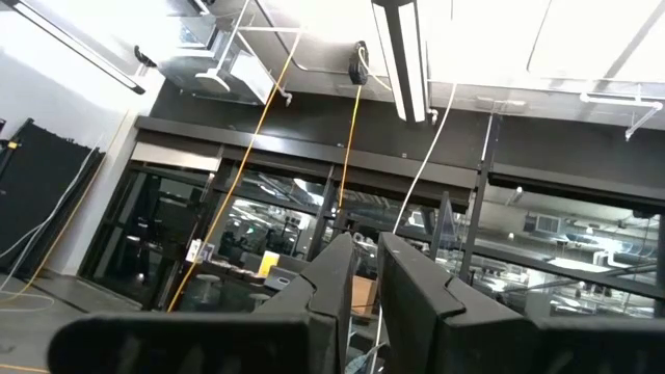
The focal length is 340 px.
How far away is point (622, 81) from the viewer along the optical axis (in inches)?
90.91

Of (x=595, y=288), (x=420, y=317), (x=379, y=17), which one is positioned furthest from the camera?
(x=595, y=288)

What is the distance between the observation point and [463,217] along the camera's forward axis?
3.17 metres

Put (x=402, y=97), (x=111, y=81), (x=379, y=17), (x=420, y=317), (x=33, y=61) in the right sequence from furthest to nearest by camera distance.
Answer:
(x=111, y=81)
(x=33, y=61)
(x=402, y=97)
(x=379, y=17)
(x=420, y=317)

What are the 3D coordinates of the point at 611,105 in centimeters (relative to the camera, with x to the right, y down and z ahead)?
(216.9, -67.1, 261.3)

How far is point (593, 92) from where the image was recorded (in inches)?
97.77

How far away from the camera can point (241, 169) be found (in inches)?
156.31

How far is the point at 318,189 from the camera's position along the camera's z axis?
12.213 feet

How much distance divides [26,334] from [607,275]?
15.737 feet

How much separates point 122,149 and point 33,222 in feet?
4.02

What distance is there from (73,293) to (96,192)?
1205 millimetres

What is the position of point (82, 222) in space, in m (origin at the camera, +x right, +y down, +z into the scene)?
(-3.138, 0.397, 4.133)

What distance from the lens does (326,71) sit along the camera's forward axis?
3269 millimetres

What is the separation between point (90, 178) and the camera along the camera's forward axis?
4065mm

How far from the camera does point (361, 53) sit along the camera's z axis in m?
2.78

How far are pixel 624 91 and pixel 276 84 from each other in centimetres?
301.5

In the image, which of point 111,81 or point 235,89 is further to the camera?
point 111,81

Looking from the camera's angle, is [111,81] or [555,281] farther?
[111,81]

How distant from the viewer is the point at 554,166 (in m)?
2.96

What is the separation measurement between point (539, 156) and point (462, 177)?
2.227 feet

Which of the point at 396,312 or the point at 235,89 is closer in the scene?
the point at 396,312

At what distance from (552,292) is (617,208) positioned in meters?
0.94

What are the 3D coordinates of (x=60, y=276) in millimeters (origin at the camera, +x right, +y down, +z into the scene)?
(-3453, 1081, 4182)
